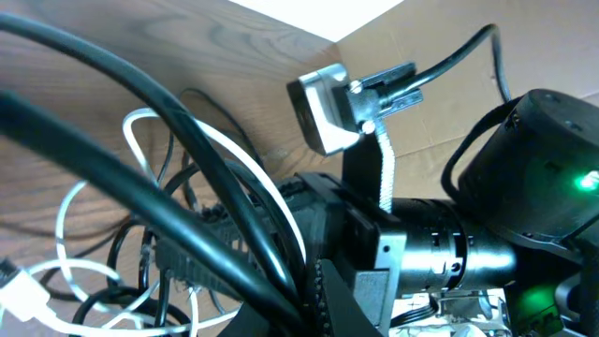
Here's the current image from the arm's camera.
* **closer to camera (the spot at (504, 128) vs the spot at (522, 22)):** The spot at (504, 128)
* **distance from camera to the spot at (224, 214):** 15.5 centimetres
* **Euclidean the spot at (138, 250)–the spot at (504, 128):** 33.2 centimetres
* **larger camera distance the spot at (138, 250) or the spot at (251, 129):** The spot at (251, 129)
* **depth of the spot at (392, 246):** 12.1 centimetres
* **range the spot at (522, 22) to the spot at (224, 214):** 86.8 centimetres
